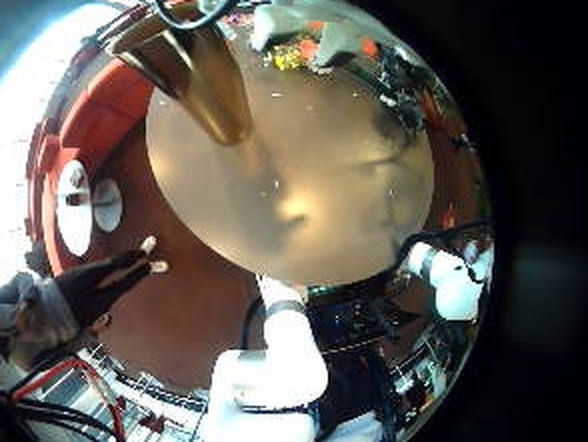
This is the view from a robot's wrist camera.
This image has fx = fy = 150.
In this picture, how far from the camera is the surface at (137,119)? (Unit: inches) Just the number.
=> 29.2
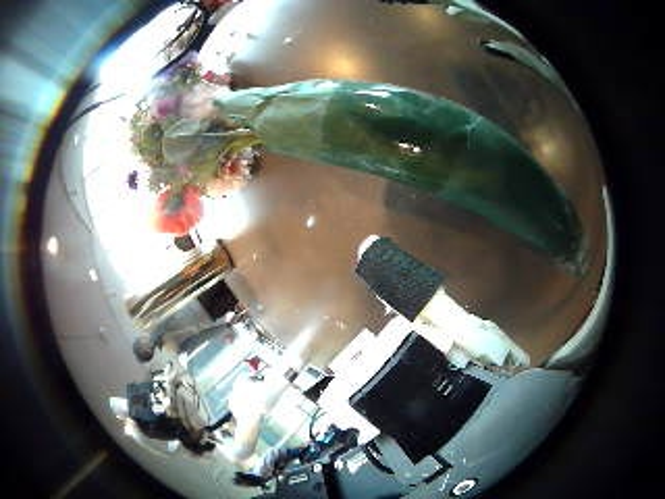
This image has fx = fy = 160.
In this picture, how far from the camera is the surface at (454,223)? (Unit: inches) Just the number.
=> 3.2
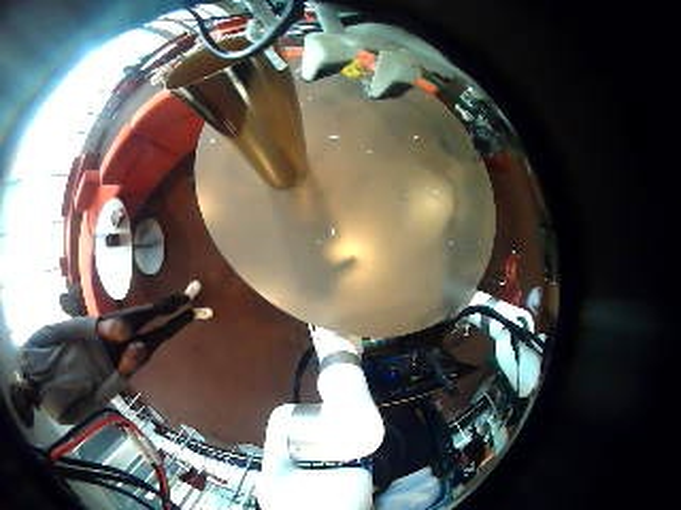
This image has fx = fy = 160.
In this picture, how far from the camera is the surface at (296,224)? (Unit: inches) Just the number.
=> 12.4
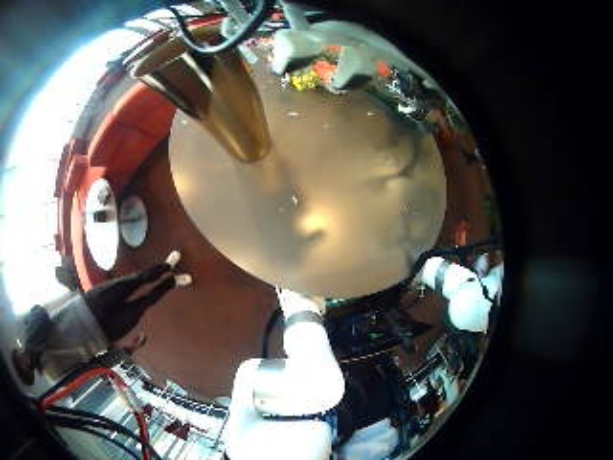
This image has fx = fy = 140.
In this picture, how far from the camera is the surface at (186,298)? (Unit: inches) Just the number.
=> 56.2
